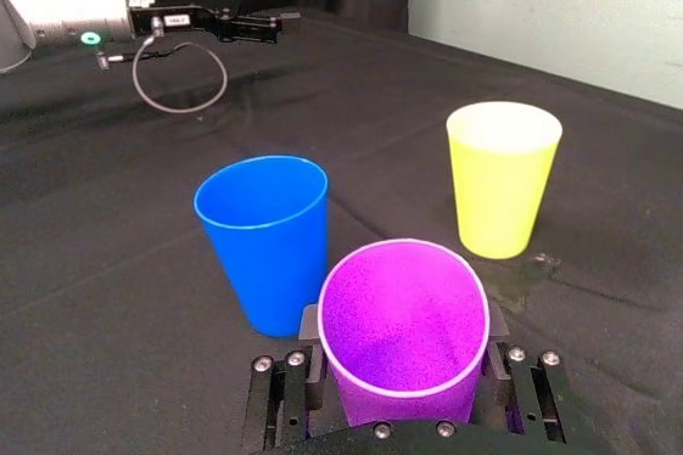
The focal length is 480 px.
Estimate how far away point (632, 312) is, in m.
0.254
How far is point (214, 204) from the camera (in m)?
0.242
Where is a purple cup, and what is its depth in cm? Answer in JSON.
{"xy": [403, 327], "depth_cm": 19.4}
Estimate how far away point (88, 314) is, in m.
0.277
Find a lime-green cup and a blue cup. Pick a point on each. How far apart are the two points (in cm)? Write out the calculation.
Lime-green cup: pixel (500, 179), depth: about 25.7 cm
Blue cup: pixel (266, 237), depth: about 20.7 cm
Gap across the image: about 11.8 cm
Depth gap = 25.7 - 20.7 = 5.0 cm
Distance = sqrt(gap across the image^2 + depth gap^2) = sqrt(11.8^2 + 5.0^2) = 12.8 cm
